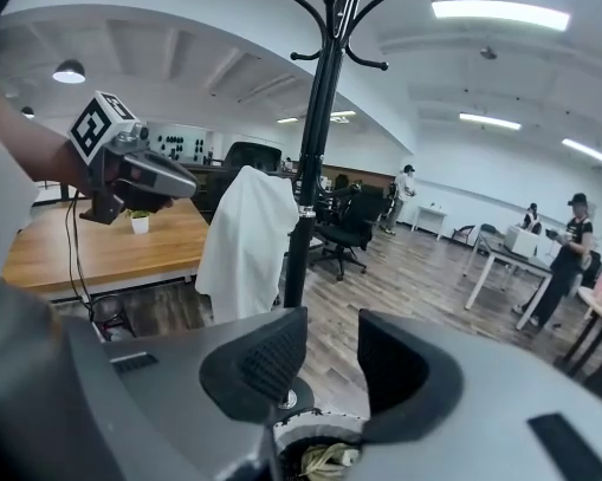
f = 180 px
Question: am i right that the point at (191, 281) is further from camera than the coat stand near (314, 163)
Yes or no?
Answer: Yes.

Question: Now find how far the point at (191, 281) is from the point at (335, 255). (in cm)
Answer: Just about 153.0 centimetres.

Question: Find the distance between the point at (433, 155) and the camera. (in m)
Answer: Close to 3.552 metres.

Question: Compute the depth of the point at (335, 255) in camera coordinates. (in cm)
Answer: Estimated at 210.5 centimetres.

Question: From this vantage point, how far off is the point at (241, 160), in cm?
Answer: I'd estimate 91.7 centimetres.

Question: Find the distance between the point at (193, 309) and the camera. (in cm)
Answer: 126.2 centimetres from the camera.

